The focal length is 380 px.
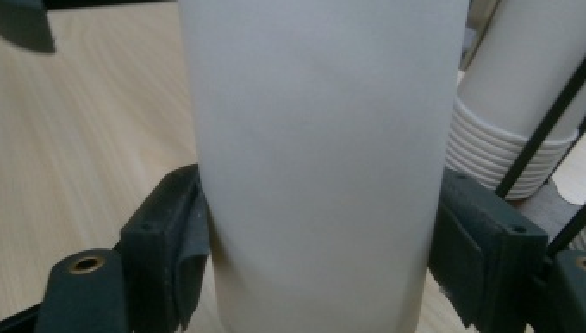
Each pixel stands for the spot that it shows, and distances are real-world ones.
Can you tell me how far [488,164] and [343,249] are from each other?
194 mm

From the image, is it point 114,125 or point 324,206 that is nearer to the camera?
point 324,206

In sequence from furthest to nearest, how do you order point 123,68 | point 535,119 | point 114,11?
point 114,11
point 123,68
point 535,119

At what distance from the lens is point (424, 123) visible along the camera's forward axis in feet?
0.207

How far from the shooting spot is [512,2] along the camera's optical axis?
0.658 ft

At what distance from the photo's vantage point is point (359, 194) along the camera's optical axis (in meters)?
0.061

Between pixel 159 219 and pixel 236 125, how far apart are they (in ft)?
0.068

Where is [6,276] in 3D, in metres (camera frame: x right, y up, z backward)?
(-0.130, -0.050, -0.164)

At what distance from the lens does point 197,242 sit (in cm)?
6.7

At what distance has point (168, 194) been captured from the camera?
0.238ft

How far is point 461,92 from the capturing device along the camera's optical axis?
0.765 feet

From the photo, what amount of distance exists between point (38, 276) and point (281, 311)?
152mm

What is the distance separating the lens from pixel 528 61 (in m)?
0.196

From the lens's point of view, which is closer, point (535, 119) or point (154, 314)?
point (154, 314)

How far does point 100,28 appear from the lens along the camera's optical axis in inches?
14.62

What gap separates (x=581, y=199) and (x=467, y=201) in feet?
0.847

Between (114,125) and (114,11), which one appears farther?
(114,11)

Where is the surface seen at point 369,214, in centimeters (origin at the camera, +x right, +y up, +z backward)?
(1.3, -0.8, -6.3)

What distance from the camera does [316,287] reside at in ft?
0.217

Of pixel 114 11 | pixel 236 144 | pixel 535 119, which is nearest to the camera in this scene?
pixel 236 144

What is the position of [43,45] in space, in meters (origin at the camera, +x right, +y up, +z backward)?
(-0.063, 0.031, -0.092)

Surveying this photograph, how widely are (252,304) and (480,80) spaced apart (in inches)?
7.91
